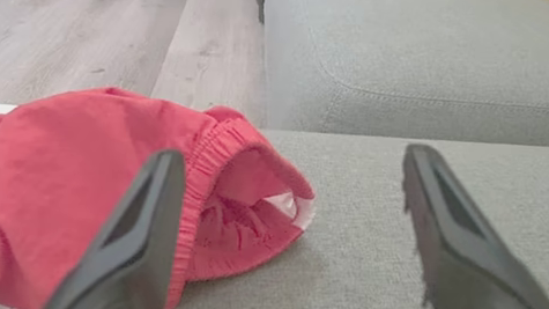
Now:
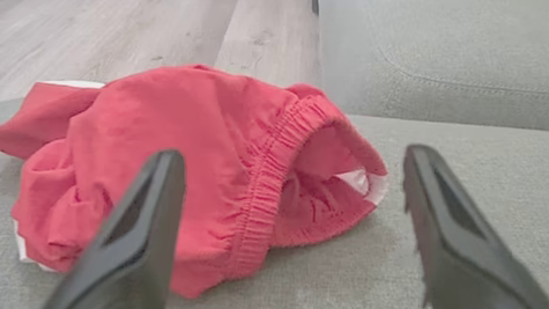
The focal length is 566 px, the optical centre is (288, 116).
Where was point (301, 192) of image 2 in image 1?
[225, 219]
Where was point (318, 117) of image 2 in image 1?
[236, 142]
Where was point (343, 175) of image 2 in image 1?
[271, 199]
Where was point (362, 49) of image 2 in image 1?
[302, 61]
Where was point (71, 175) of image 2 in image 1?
out of view
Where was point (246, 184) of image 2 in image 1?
hidden
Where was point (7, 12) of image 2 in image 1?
out of view
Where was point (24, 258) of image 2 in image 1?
out of view
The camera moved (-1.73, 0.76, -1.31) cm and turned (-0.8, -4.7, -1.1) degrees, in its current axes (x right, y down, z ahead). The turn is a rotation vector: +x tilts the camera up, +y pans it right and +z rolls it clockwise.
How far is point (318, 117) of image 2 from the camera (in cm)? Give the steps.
Match in image 1: (236, 142)
Lens distortion: small
With the camera's turn undone = (236, 142) rotated by (0.8, 4.7, 1.1) degrees = (282, 133)
Shift in x = 282 - 318 = -36 px
Pixels from centre = 282 - 288 = -6 px
Depth = (focal length × move right - pixels from centre × move ahead) / shift = (566 × (-1.73) - (-6) × (-1.31)) / (-36) = (-979.18 - 7.86) / (-36) = -987.04 / (-36) = 27.4 cm
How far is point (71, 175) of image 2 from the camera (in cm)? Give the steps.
Match in image 1: out of view, so can't triangulate
Depth ≈ 27.7 cm
